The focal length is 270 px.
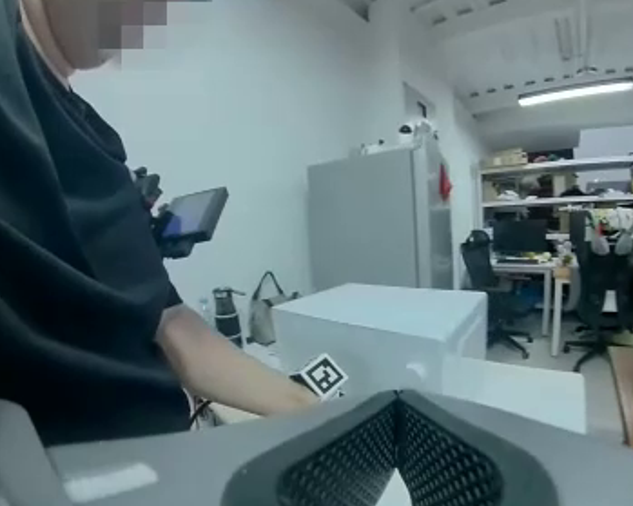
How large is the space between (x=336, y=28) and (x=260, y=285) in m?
1.59

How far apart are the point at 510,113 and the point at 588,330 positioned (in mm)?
2902

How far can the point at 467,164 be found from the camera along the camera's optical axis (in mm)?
2759

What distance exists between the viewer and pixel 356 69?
63.13 inches

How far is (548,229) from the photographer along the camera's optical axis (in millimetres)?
2366

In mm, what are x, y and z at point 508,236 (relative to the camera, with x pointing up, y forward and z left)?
(189, 2432, -2012)

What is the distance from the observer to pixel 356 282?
114.8 centimetres

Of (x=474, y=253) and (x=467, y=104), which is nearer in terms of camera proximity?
(x=474, y=253)

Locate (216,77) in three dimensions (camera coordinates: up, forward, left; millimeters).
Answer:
(728, 1090, 458)

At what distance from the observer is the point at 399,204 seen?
98.3 cm

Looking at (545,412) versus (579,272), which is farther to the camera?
(579,272)

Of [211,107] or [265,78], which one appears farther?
[265,78]

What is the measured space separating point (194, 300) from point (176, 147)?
56.7cm

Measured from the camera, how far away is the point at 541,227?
85.18 inches

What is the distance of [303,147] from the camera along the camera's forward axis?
1.38 meters

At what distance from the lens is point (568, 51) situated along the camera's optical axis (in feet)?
5.01

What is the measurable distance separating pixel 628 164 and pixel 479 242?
2061 millimetres

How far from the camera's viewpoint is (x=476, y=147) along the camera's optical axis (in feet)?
9.89

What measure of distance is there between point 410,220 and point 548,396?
0.72 metres

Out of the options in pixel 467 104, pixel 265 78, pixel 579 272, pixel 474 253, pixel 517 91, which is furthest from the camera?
pixel 467 104

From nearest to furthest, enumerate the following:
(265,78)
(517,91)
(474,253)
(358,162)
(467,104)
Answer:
(358,162), (265,78), (474,253), (517,91), (467,104)

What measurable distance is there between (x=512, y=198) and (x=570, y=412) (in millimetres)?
3023

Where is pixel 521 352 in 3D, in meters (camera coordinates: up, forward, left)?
(-0.885, 1.824, -1.700)
